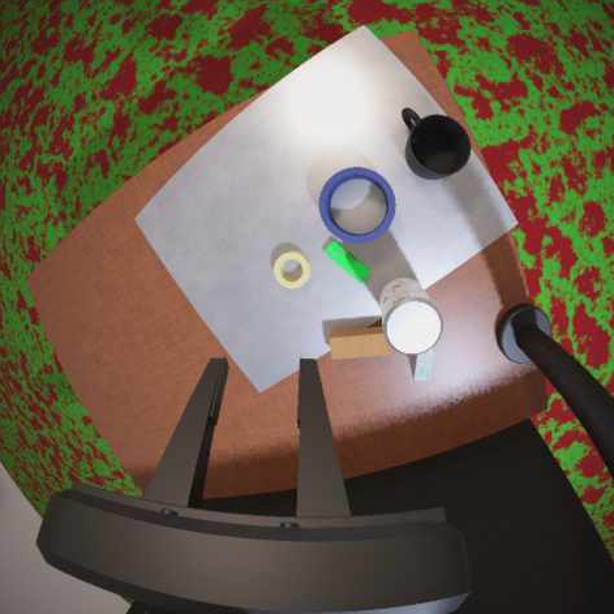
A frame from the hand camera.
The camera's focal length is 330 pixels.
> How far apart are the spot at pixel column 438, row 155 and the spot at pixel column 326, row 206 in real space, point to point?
Approx. 17.1 centimeters.
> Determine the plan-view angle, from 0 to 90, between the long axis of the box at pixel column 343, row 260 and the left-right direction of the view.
Approx. 39°.
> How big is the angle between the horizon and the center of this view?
Approx. 71°.
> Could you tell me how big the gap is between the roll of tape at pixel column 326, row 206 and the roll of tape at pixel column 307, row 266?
Approx. 5.3 centimeters.
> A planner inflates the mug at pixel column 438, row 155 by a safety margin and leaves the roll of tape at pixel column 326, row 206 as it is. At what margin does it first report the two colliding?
Approx. 4.0 centimeters.
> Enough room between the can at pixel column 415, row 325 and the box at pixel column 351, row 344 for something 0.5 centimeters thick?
Yes.
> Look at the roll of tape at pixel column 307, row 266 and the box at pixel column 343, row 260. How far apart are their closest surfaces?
Approx. 2.4 centimeters.
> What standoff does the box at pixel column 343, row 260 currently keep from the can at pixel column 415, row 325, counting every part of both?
Approx. 2.8 centimeters.
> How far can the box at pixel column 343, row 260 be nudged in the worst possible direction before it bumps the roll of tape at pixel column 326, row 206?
Approx. 1.0 centimeters.
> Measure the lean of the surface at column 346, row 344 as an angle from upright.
Approx. 90°.
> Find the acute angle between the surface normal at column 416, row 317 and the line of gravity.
Approx. 0°.
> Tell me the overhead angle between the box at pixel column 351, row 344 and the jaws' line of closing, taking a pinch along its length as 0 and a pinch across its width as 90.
Approx. 7°.
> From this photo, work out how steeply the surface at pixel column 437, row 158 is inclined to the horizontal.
Approx. 0°.
